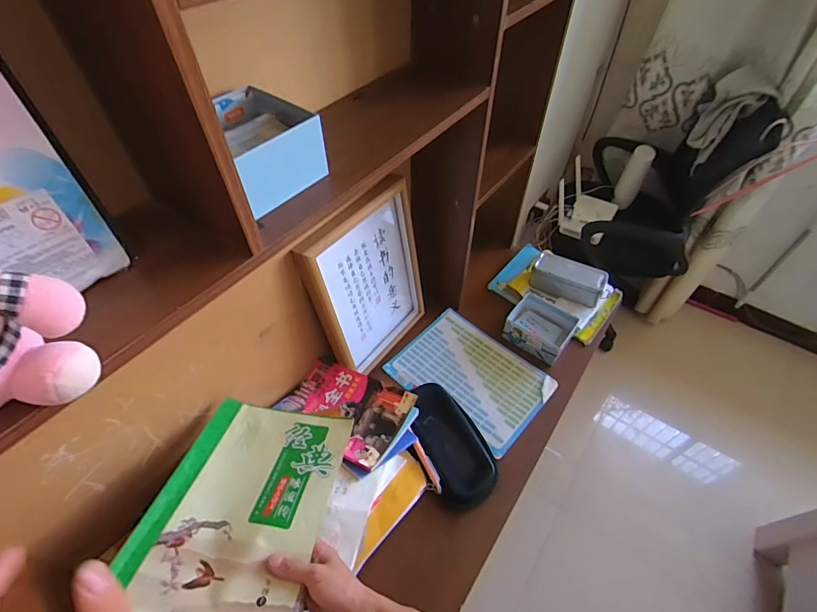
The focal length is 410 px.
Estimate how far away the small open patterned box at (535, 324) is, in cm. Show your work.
Edges: (511, 310), (566, 344)
Real span ≈ 13.6 cm
Apparent span = √((566 − 511)² + (344 − 310)²) = 65 px
Distance from the camera = focal length × real span / apparent span = 410 × 13.6 / 65 = 85.8 cm
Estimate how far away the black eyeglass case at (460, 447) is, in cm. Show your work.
Edges: (427, 382), (479, 504)
Real span ≈ 23.2 cm
Apparent span = √((479 − 427)² + (504 − 382)²) = 133 px
Distance from the camera = focal length × real span / apparent span = 410 × 23.2 / 133 = 71.5 cm
